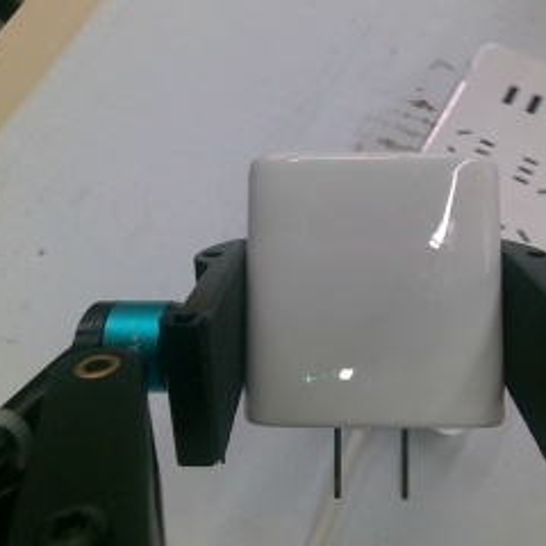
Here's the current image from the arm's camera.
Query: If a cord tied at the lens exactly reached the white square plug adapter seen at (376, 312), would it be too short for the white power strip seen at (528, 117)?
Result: Yes
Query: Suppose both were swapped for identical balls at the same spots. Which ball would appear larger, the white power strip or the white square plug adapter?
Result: The white square plug adapter
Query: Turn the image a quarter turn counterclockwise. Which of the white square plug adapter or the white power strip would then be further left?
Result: The white power strip
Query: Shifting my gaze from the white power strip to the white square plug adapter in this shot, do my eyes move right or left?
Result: Left
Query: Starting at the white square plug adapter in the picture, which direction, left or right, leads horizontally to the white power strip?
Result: Right
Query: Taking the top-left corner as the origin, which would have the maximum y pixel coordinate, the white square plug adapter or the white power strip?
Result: The white square plug adapter
